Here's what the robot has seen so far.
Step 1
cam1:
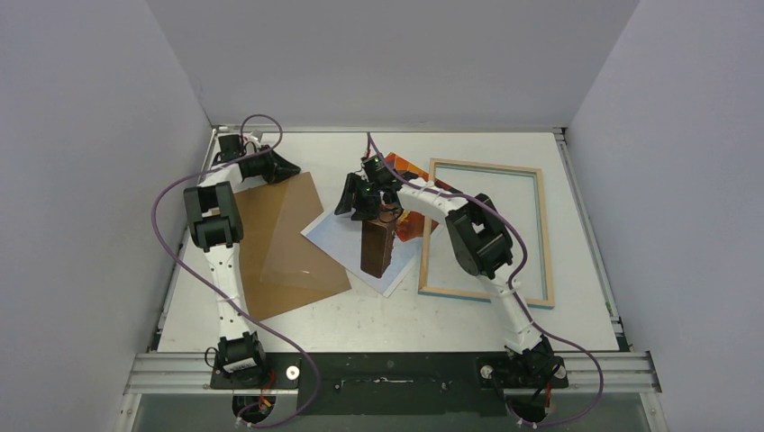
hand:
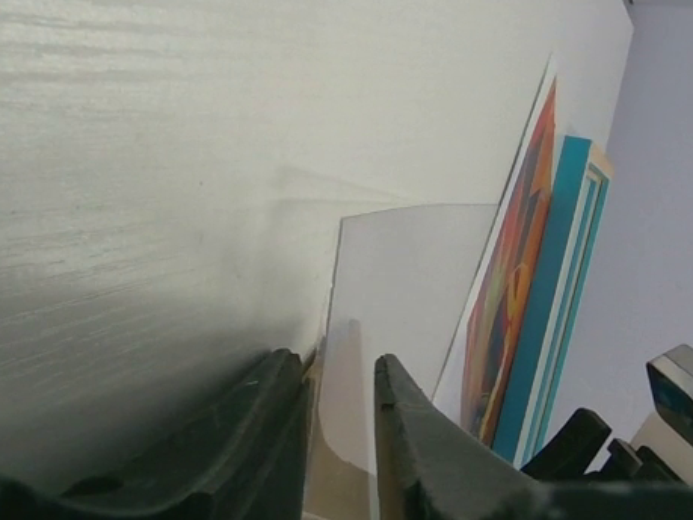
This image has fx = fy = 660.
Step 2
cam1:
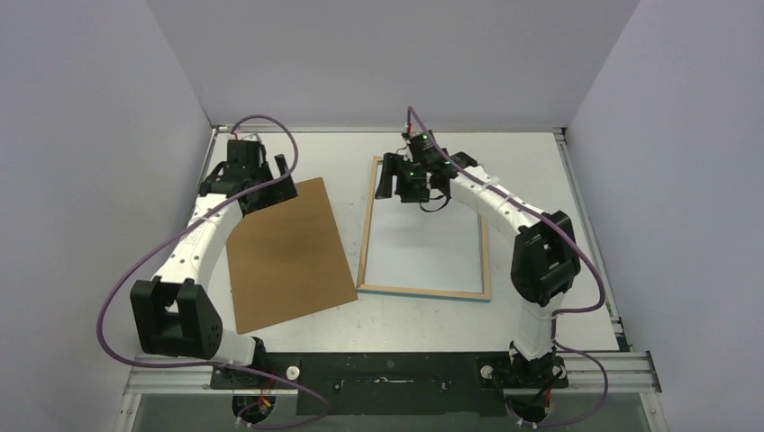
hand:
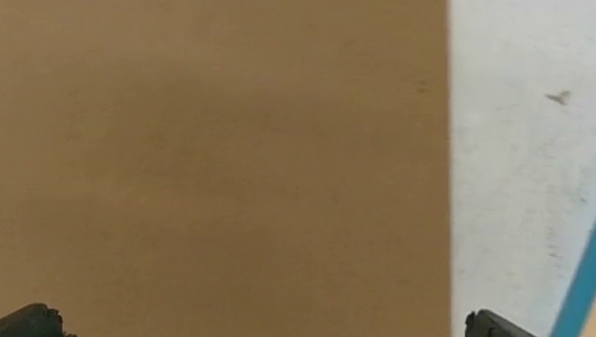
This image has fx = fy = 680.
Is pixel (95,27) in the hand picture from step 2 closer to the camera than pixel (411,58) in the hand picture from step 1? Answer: no
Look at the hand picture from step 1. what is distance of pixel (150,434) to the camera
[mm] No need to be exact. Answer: roughly 109 mm
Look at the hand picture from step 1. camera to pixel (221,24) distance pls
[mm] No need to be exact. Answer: roughly 102 mm
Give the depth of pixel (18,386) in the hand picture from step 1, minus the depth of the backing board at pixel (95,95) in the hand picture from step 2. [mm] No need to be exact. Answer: -206 mm
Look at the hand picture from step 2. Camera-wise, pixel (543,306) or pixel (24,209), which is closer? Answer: pixel (24,209)
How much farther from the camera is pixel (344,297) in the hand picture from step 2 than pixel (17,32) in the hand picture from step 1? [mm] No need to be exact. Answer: 247 mm
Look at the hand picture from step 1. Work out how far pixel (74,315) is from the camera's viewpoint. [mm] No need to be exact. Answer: roughly 87 mm
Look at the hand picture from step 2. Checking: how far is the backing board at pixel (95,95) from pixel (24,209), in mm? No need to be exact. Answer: roughly 57 mm
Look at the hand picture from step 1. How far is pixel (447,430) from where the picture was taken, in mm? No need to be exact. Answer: roughly 94 mm
